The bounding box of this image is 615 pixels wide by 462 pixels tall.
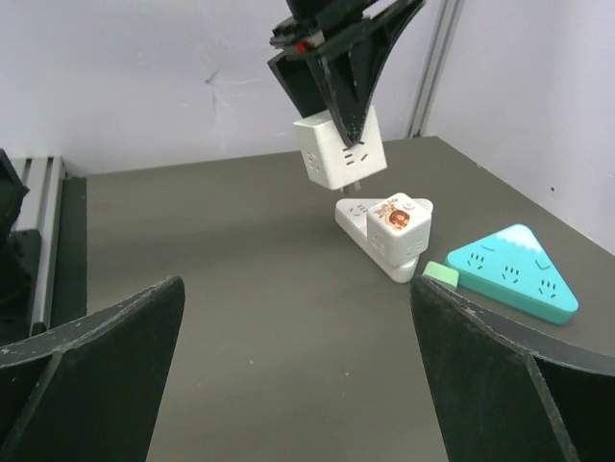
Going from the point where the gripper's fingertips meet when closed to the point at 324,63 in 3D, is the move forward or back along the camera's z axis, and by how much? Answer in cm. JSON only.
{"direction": "forward", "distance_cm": 12.3}

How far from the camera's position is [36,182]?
0.554 metres

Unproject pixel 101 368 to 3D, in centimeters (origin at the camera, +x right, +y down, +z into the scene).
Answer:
(-4.9, 3.2, 8.8)

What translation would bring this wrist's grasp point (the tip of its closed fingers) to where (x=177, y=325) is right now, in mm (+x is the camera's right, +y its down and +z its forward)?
(-45, 14, -8)

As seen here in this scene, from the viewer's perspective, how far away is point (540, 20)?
60.0 centimetres

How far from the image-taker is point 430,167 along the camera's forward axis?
728mm

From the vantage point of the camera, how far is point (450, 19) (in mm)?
740

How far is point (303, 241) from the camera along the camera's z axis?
51.5 cm

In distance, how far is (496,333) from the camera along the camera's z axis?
0.090 m

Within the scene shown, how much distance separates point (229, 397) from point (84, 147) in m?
0.522

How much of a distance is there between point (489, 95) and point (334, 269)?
0.502 meters

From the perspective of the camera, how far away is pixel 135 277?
43.3cm

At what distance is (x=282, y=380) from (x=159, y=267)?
20.8cm

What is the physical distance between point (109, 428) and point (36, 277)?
40.7 cm

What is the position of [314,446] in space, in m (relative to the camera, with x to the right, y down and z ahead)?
(0.006, 0.175, 0.309)

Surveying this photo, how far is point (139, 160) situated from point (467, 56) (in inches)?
26.14

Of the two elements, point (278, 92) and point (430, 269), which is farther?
point (278, 92)

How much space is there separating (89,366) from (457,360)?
0.308ft

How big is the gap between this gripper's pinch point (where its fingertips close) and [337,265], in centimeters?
33.9

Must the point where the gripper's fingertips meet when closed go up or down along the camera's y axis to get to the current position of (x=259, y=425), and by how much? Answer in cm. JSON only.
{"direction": "down", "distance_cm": 14.2}

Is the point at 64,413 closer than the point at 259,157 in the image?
Yes

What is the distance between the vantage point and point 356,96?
1.008 ft

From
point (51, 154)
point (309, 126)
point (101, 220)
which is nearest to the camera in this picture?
point (309, 126)

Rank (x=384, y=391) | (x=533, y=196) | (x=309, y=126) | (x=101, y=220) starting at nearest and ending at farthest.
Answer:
(x=309, y=126) → (x=384, y=391) → (x=101, y=220) → (x=533, y=196)

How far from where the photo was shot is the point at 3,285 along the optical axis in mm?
367

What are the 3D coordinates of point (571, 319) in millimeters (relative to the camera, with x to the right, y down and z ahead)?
(320, 103, 451)
